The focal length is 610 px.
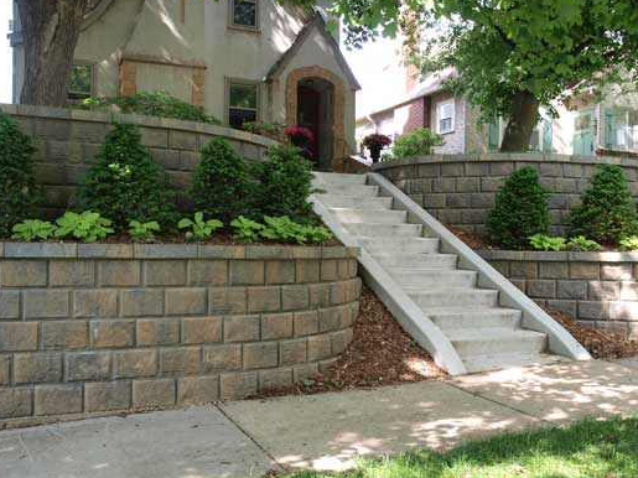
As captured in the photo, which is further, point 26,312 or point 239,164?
point 239,164

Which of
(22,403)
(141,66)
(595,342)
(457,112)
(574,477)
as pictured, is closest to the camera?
(574,477)

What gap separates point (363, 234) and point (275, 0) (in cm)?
877

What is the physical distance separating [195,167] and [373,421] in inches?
129

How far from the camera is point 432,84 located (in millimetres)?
22974

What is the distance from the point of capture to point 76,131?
19.2 feet

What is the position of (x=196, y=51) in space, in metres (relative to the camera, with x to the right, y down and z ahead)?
(-2.71, -4.15, 13.59)

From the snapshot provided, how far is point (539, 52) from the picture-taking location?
615 cm

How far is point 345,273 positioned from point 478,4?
2.89 meters

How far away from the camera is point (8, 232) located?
4904mm

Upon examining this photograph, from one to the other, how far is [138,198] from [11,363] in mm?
1653

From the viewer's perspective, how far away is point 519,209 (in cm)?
838

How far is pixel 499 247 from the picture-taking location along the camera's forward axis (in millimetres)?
8658

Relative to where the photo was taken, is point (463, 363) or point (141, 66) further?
point (141, 66)

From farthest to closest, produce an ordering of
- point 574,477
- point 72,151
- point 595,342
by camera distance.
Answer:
point 595,342 > point 72,151 > point 574,477

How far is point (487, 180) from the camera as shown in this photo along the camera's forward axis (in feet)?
30.0

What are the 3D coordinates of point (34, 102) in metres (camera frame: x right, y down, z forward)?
(-3.21, -1.54, 6.92)

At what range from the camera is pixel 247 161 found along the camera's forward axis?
6.95 metres

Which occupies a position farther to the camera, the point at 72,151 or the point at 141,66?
the point at 141,66

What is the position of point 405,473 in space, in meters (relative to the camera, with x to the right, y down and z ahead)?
(0.49, 1.31, 3.42)

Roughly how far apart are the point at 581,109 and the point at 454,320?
774 inches

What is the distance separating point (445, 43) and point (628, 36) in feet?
19.9

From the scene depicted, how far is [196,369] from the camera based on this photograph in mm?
5053
